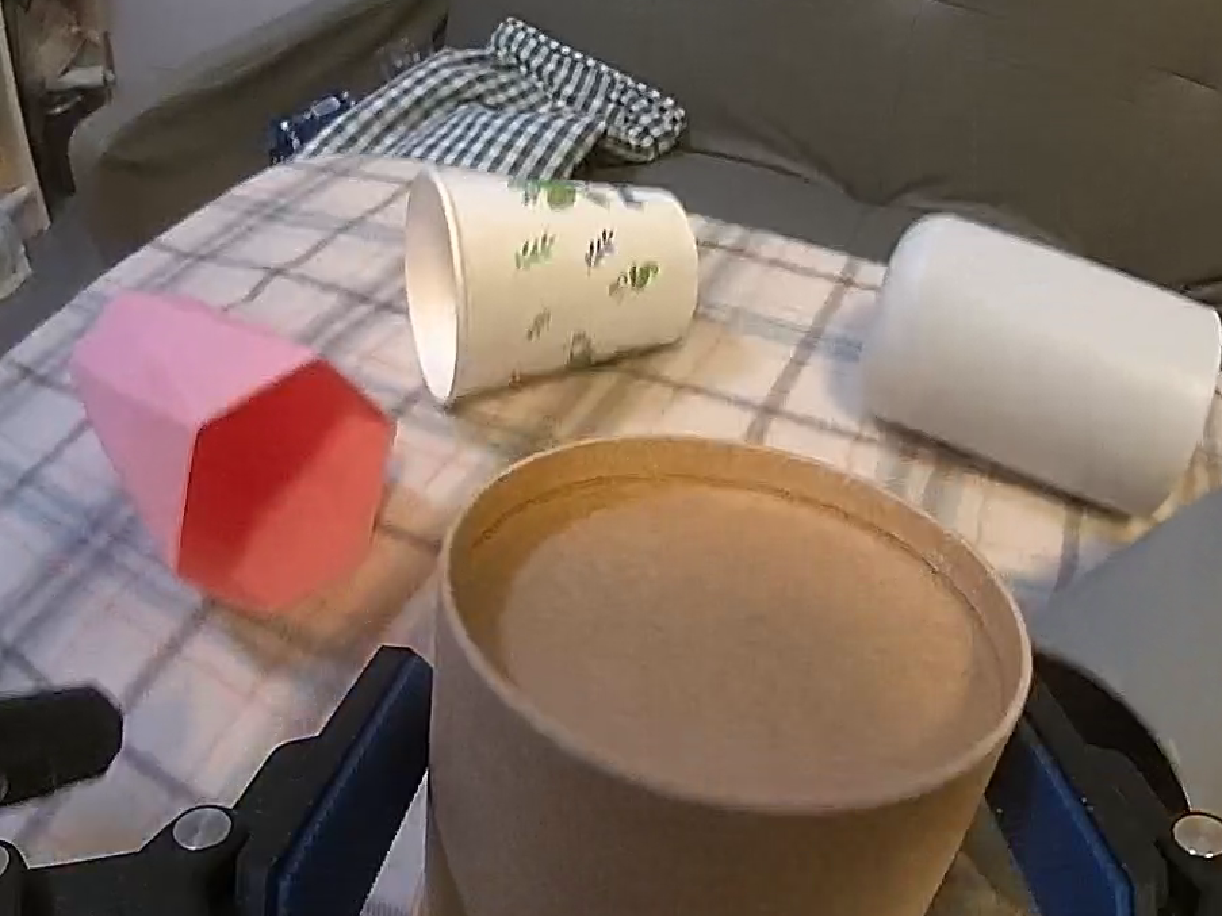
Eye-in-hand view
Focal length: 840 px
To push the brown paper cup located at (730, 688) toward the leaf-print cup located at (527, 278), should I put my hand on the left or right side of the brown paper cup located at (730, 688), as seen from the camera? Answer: right
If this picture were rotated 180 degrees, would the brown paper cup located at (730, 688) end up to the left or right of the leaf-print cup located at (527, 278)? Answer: left
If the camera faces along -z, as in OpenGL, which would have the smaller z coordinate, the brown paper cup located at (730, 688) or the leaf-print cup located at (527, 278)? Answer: the leaf-print cup
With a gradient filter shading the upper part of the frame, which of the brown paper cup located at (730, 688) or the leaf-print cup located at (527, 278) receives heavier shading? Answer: the leaf-print cup
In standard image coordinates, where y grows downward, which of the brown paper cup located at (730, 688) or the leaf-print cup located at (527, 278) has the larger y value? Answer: the brown paper cup
